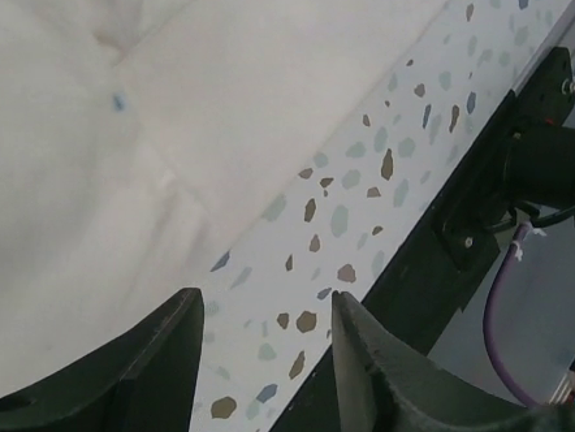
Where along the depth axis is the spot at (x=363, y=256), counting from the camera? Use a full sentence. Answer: From the viewpoint of this photo, the spot at (x=363, y=256) is 33.6 cm away.
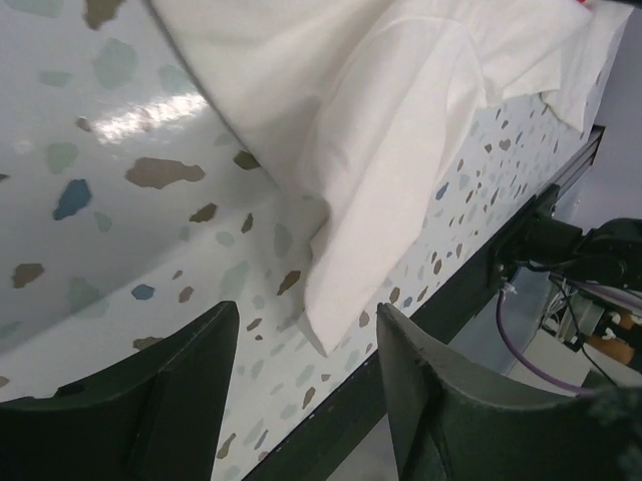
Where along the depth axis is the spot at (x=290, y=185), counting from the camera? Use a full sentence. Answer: From the viewpoint of this photo, the spot at (x=290, y=185) is 19.8 cm away.
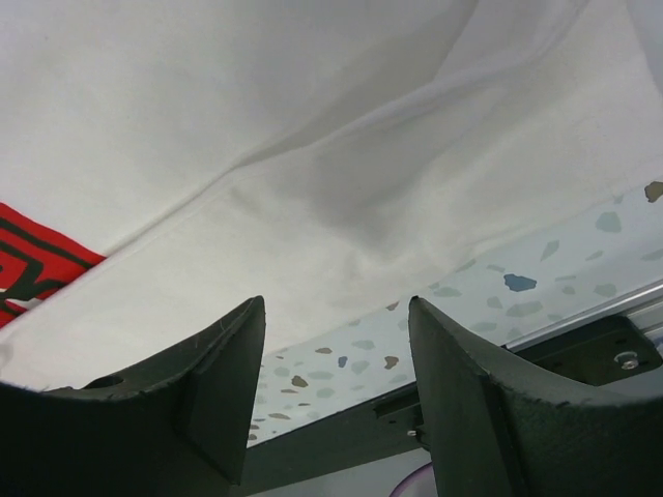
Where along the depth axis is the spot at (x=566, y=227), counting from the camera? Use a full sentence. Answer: From the viewpoint of this photo, the spot at (x=566, y=227) is 18.8 cm away.
